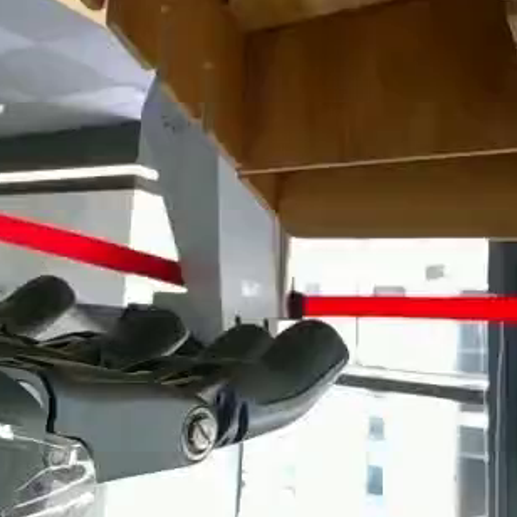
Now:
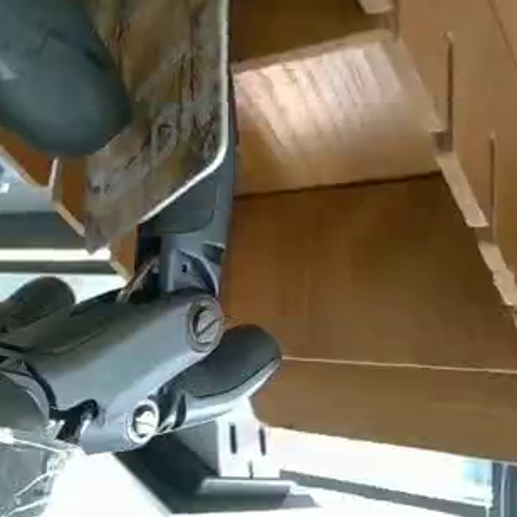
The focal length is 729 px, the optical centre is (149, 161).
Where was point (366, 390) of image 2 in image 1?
[389, 196]
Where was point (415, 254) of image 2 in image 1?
[434, 63]
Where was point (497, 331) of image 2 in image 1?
[513, 115]
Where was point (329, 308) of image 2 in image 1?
[357, 118]
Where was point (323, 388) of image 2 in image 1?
[349, 199]
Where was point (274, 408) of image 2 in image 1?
[305, 222]
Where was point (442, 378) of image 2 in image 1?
[458, 177]
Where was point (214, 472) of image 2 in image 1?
hidden
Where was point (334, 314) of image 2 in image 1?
[362, 124]
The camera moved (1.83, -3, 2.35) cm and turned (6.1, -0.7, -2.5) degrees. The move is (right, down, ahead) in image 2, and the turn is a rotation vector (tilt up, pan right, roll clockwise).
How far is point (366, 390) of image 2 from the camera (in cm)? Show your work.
Same point in image 1: (389, 196)
Lens distortion: small
Without the rotation = (389, 196) rotated by (-6.1, 0.7, 2.5) degrees = (398, 286)
Disparity in y = 286 - 390 = -104 px
Pixels from centre = 286 - 161 = 125 px
Depth = (focal length · move down - pixels from centre · move ahead) / disparity = (729 · (-3) - 125 · 2.35) / (-104) = (-2187 - 293.75) / (-104) = -2480.75 / (-104) = 23.9 cm
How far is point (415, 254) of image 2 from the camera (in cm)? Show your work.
Same point in image 1: (434, 63)
Lens distortion: small
Without the rotation = (434, 63) rotated by (-6.1, 0.7, 2.5) degrees = (444, 154)
Disparity in y = 154 - 254 = -100 px
Pixels from centre = 154 - 161 = -7 px
Depth = (focal length · move down - pixels from centre · move ahead) / disparity = (729 · (-3) - (-7) · 2.35) / (-100) = (-2187 - (-16.45)) / (-100) = -2170.55 / (-100) = 21.7 cm
